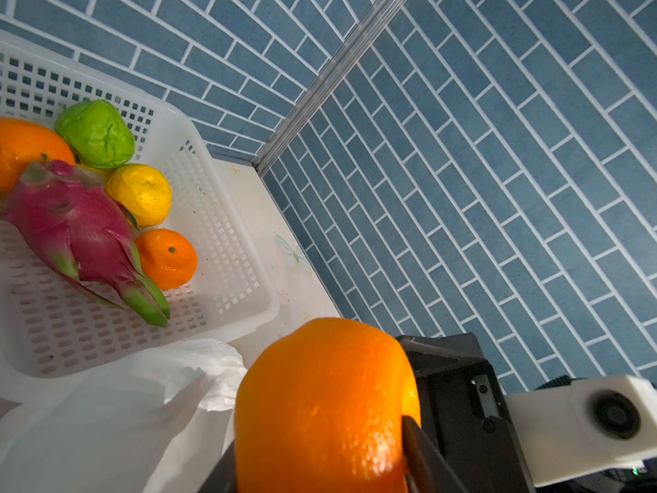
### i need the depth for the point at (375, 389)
approx. 7.4 cm

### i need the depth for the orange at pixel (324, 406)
approx. 6.8 cm

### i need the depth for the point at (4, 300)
approx. 25.1 cm

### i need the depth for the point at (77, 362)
approx. 26.2 cm

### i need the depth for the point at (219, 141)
approx. 65.8 cm

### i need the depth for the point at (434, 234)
approx. 61.0 cm

